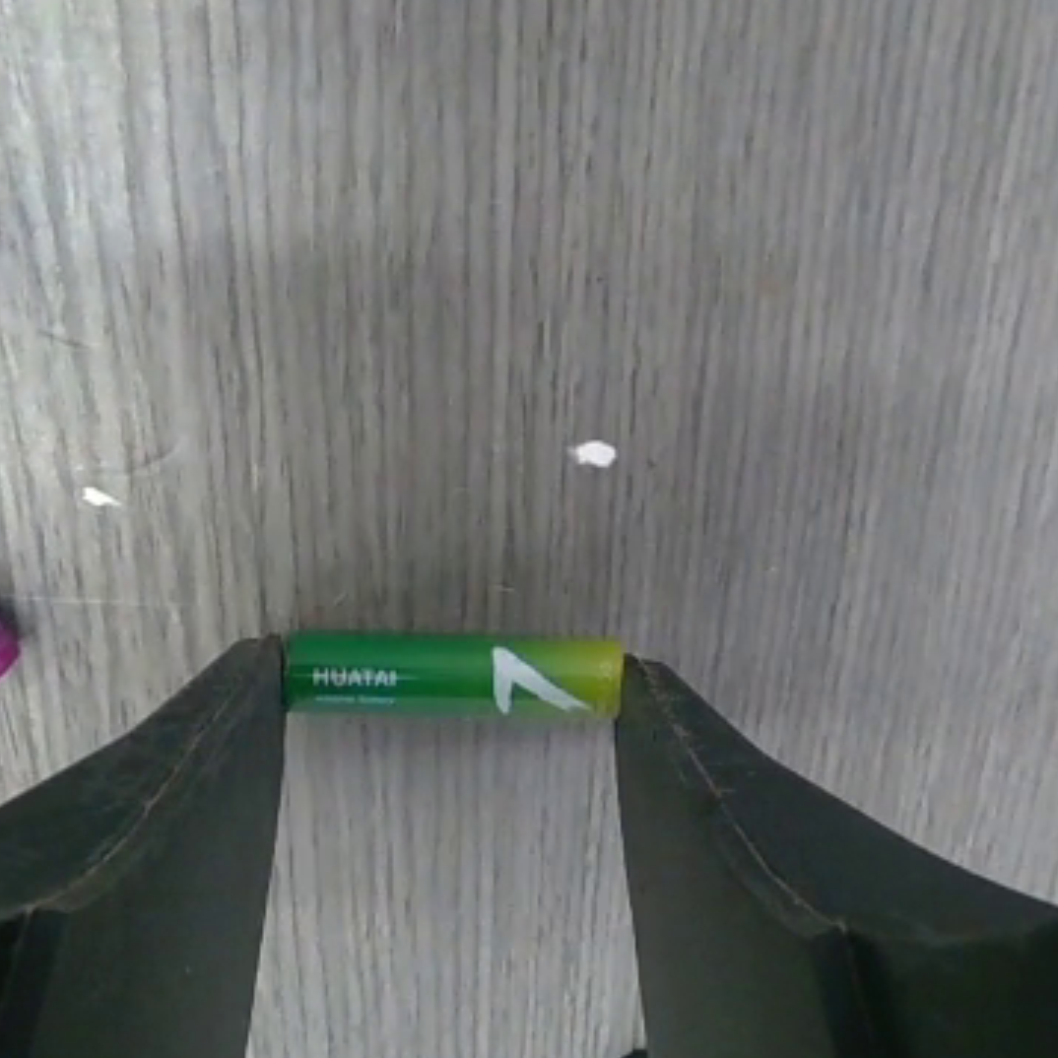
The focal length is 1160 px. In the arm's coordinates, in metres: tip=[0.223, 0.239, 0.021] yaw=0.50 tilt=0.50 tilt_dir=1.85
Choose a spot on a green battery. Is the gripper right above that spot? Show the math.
Green battery: at (456, 675)
Spot straight below the gripper: (449, 673)
Offset right in the picture ≈ 0.001 m
Offset up in the picture ≈ 0.002 m
Picture right, in the arm's axes = (cos(yaw), sin(yaw)) = (cos(0.50), sin(0.50)) = (0.878, 0.479)
Picture up, in the arm's axes = (-sin(yaw), cos(yaw)) = (-0.479, 0.878)
Move = offset right × picture right + offset up × picture up = 0.001 × (0.878, 0.479) + 0.002 × (-0.479, 0.878) = (0.000, 0.002) m
Target = tip + move = (0.223, 0.239) + (0.000, 0.002) = (0.223, 0.241) m
Length of the move = √(0.000² + 0.002²) = 0.002 m
Lined up (within 0.02 m)? 0.002 < 0.02, so yes
